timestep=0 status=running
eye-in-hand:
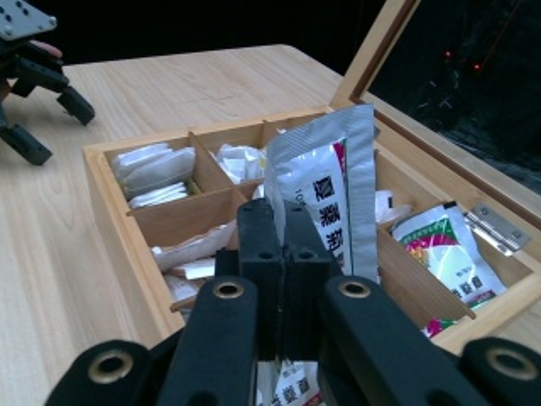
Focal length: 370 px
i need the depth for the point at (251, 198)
About 255 mm.
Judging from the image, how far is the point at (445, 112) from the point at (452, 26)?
About 66 mm.
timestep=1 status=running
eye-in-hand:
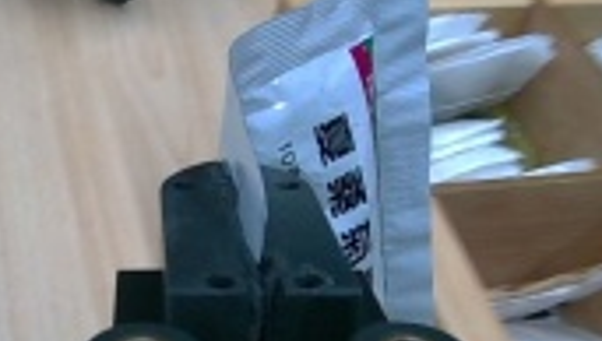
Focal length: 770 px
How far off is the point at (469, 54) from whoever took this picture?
About 230 mm.
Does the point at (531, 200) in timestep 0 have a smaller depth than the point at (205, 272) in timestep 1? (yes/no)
No.
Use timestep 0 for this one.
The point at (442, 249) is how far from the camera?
About 259 mm.
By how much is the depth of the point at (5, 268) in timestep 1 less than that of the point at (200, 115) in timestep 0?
229 mm.
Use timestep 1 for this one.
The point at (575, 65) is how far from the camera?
About 236 mm.
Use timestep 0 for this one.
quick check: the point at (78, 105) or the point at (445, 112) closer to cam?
The point at (445, 112).
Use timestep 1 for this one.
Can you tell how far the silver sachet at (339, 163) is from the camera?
About 109 mm.
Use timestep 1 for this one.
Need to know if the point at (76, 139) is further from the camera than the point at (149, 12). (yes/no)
No.
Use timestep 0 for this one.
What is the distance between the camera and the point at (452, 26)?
About 294 mm.
